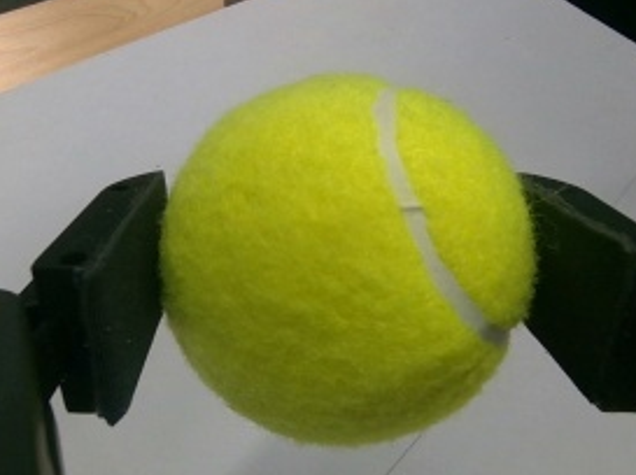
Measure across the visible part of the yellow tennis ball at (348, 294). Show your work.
Real span ≈ 5.3 cm
Edge pixels: (348, 75), (348, 443)
Span in pixels = 443 − 75 = 368 px
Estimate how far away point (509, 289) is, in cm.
6.9
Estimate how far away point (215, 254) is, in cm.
6.7
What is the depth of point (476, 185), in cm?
6.5
